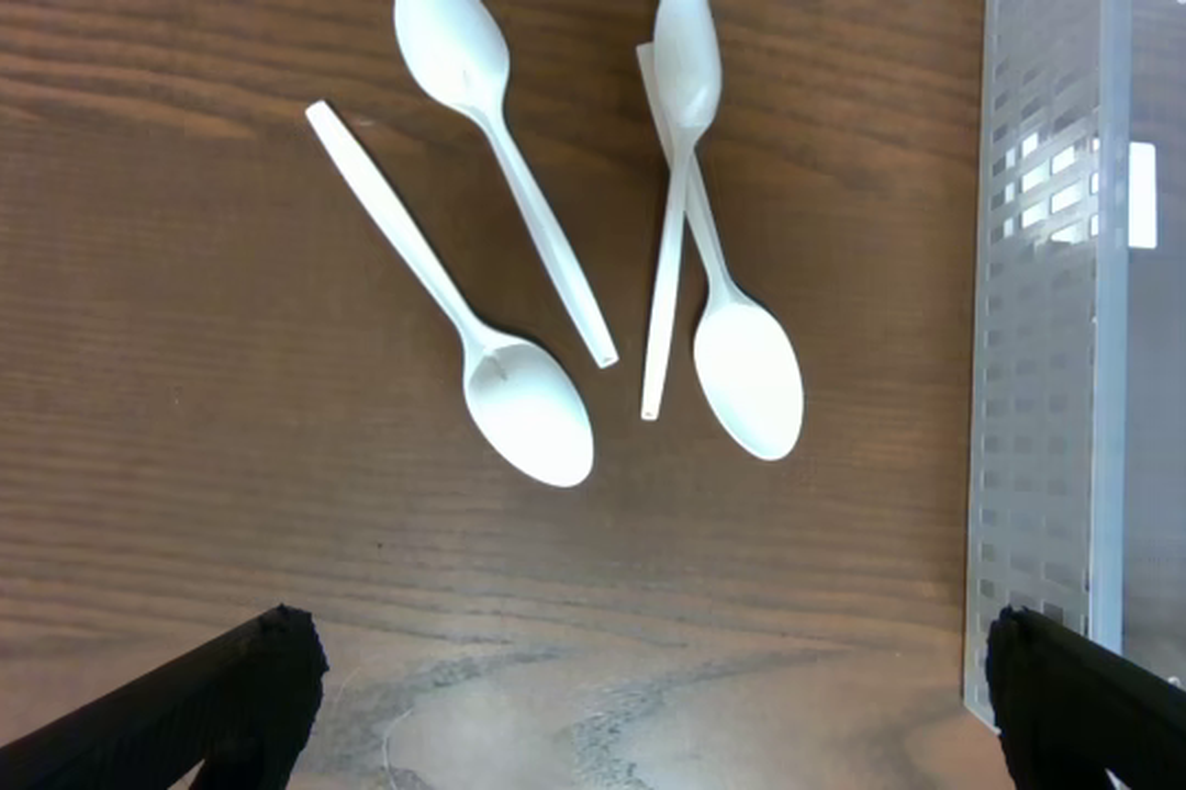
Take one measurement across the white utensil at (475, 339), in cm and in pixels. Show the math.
Physical size ~ 16.9 cm
Edges: (306, 113), (581, 479)
Apparent size = sqrt((581 - 306)**2 + (479 - 113)**2) = 458 px
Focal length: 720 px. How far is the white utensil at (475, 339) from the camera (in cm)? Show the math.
Distance from the camera = focal length * physical size / apparent size = 720 * 16.9 / 458 = 26.6 cm
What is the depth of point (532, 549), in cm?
26.2
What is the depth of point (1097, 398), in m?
0.203
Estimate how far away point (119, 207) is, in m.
0.252
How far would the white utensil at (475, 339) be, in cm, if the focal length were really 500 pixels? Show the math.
Distance from the camera = focal length * physical size / apparent size = 500 * 16.9 / 458 = 18.4 cm
